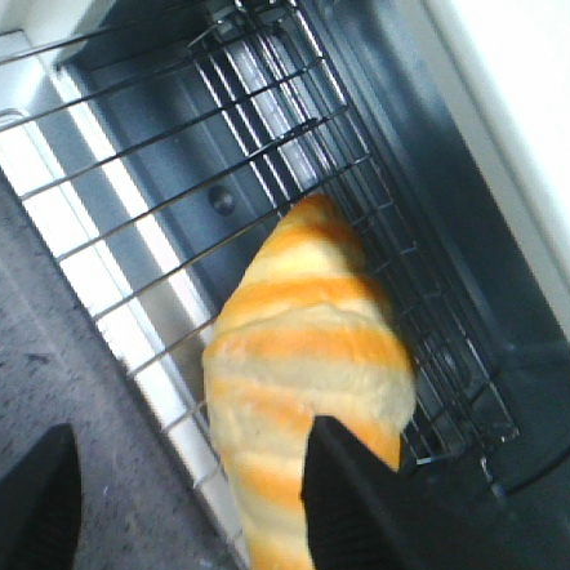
Sideways, where's the bread located at (303, 347) compared to the fingertips? In millimeters, please. A rough figure will do. Use signs: + is right.
34
